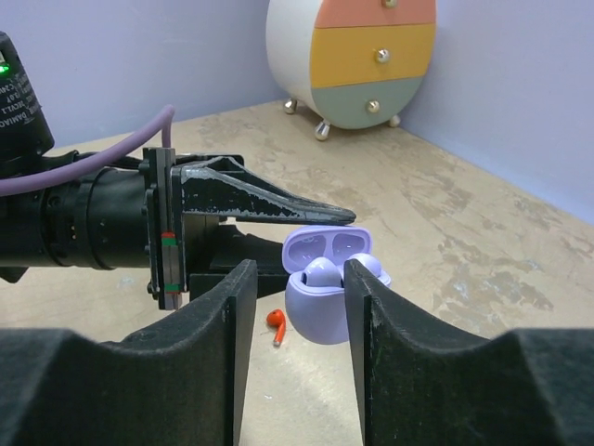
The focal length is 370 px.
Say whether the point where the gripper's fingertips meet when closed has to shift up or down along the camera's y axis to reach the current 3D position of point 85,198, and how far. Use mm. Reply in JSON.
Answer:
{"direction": "up", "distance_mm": 31}

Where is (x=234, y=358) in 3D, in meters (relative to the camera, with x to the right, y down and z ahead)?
(-0.018, 0.034, 0.096)

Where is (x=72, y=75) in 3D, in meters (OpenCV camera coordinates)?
(-0.357, -0.235, 0.557)

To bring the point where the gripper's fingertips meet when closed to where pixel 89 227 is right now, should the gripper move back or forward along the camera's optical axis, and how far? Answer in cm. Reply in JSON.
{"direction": "forward", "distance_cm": 3.7}

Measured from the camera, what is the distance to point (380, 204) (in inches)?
19.03

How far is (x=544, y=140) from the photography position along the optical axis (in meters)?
0.512

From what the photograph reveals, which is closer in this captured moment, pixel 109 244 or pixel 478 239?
pixel 109 244

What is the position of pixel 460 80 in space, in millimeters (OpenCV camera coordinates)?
(254, -238, 583)

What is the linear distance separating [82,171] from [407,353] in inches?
6.70

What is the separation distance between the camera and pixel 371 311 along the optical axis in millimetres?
92

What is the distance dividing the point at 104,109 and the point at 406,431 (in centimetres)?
68.5

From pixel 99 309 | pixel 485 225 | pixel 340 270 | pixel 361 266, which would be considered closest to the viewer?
pixel 361 266

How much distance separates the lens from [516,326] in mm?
342

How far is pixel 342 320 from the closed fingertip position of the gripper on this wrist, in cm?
3.0

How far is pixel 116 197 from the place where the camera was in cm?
18.8

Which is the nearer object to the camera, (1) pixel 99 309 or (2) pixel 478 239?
(1) pixel 99 309

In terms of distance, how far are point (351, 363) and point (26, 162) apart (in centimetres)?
26.2

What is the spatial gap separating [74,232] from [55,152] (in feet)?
1.597

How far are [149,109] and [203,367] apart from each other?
26.63 inches

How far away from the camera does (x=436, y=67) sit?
2.007 ft

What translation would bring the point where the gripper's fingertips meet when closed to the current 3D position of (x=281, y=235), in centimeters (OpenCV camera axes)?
(-2.4, -0.7, 28.0)

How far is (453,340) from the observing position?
0.222 feet

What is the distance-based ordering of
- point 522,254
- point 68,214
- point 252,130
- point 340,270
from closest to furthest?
point 340,270
point 68,214
point 522,254
point 252,130

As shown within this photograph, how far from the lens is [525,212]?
19.16 inches

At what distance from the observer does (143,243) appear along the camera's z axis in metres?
0.191

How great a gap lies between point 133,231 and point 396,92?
0.536 metres

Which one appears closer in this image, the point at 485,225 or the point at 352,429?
the point at 352,429
